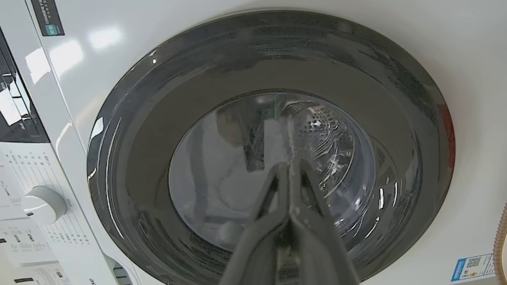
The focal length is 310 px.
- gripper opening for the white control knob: 5.6 cm.
